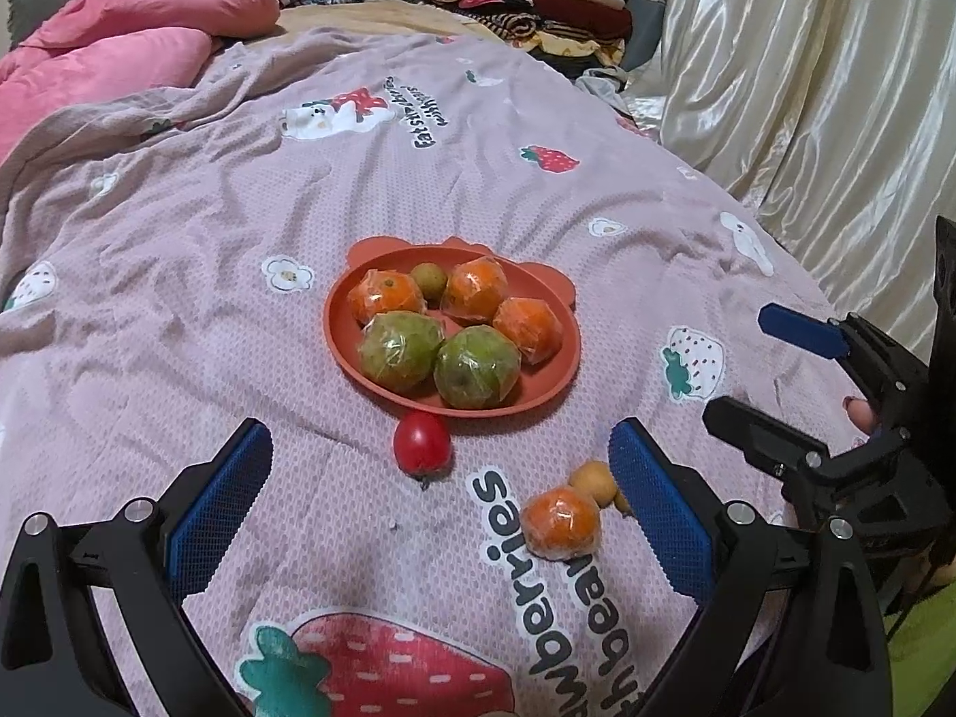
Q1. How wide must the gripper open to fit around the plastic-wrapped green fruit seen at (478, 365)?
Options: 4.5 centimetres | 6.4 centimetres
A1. 4.5 centimetres

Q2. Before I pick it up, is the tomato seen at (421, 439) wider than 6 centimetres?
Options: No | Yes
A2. No

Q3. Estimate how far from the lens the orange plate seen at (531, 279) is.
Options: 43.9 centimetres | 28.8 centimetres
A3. 28.8 centimetres

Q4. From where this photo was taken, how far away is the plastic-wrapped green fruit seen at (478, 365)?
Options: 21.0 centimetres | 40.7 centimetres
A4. 21.0 centimetres

